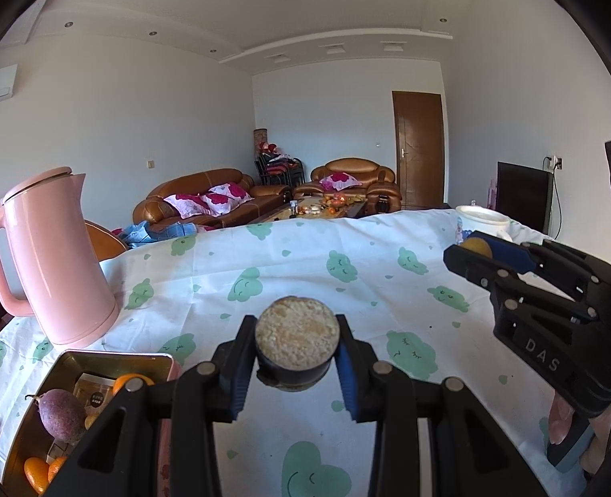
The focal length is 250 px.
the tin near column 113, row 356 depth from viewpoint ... 15 centimeters
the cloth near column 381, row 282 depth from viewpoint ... 33 centimeters
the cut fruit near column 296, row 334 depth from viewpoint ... 9 centimeters
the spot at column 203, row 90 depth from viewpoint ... 288 centimeters
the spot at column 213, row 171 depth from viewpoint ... 309 centimeters
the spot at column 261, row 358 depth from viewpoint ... 9 centimeters
